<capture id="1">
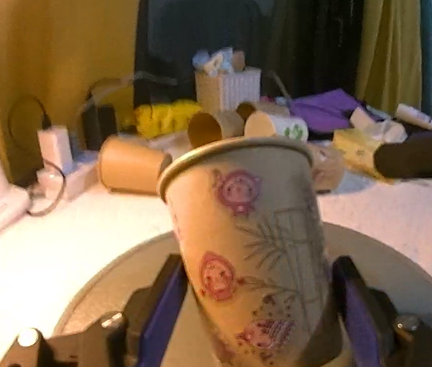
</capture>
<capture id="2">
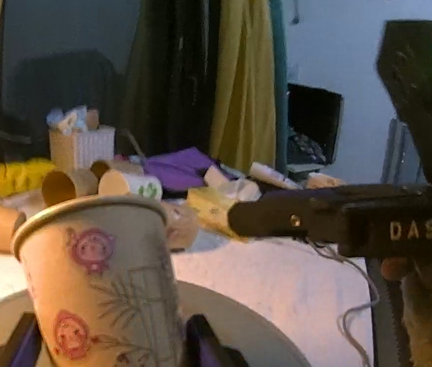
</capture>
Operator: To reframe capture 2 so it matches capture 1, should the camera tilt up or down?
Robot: down
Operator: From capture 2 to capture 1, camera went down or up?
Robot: down
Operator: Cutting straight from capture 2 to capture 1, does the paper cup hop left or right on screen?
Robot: right
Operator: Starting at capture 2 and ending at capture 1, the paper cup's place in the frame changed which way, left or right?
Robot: right
